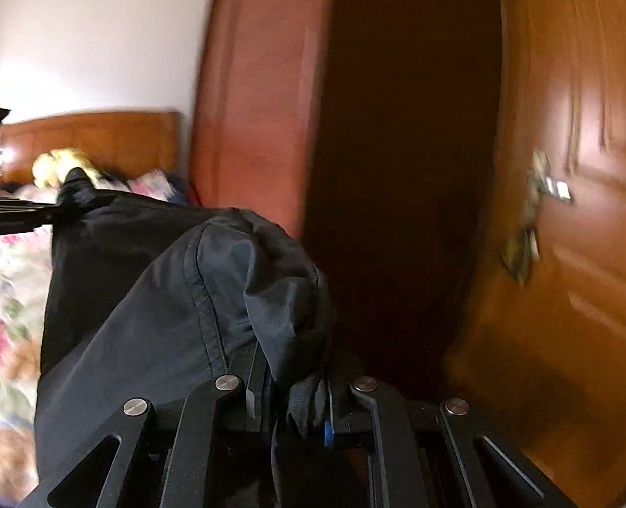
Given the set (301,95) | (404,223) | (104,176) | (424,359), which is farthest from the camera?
(104,176)

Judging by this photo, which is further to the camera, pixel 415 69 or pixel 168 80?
pixel 168 80

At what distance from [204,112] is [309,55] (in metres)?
1.084

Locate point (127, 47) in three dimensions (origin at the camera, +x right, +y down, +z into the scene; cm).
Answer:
(-120.5, -136.0, 135.3)

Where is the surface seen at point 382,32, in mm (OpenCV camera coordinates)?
(109, -330, 355)

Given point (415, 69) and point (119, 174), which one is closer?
point (415, 69)

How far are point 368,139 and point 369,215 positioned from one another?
0.408 ft

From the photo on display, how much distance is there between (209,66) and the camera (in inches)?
45.68

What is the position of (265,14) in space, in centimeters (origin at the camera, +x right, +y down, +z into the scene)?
(-9.8, -53.7, 51.4)

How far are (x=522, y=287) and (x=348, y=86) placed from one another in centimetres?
60.4

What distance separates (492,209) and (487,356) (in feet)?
1.269

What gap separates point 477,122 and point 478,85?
83mm

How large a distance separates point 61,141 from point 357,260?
6.487 ft

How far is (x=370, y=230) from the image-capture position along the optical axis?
501 millimetres

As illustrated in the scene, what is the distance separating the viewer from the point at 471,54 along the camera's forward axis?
0.450m

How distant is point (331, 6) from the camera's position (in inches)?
12.22

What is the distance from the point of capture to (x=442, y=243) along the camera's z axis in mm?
617

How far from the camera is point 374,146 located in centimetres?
43.6

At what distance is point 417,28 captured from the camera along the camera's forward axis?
37.5 cm

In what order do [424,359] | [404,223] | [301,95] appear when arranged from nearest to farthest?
[301,95] → [404,223] → [424,359]

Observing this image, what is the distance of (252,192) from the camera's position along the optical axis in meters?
0.620

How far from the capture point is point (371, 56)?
36.6cm

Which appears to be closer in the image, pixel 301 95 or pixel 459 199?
pixel 301 95
